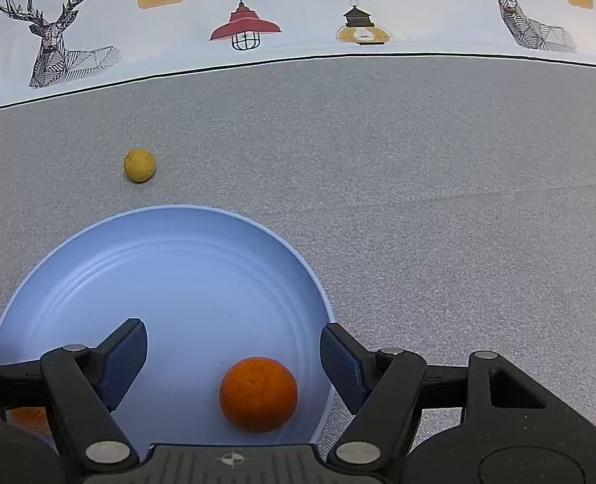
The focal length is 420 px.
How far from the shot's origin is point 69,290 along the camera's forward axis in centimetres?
24.8

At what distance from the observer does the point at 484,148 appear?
13.43 inches

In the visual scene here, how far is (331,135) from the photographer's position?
35.2 cm

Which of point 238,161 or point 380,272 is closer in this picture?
point 380,272

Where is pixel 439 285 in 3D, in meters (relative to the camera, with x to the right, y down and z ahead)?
(0.091, 0.028, 0.262)

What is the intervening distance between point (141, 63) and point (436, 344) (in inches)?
16.67

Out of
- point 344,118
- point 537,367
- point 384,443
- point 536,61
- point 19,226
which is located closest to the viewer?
point 384,443

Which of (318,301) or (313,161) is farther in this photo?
(313,161)

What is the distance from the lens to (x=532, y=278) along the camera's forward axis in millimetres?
262

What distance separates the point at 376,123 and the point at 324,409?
25.3cm

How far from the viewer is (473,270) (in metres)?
0.268

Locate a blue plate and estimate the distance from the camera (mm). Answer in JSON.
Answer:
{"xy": [181, 270], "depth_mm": 263}

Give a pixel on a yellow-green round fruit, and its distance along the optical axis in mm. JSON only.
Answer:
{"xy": [140, 165], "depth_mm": 317}

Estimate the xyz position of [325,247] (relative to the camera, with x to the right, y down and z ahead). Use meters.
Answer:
(0.018, 0.004, 0.282)

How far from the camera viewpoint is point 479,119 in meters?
0.366

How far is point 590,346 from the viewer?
8.97 inches

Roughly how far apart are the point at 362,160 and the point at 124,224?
0.615ft

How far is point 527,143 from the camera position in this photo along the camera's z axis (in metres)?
0.346

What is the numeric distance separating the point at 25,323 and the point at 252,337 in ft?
0.474

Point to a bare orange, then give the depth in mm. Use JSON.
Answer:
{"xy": [258, 393], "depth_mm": 192}
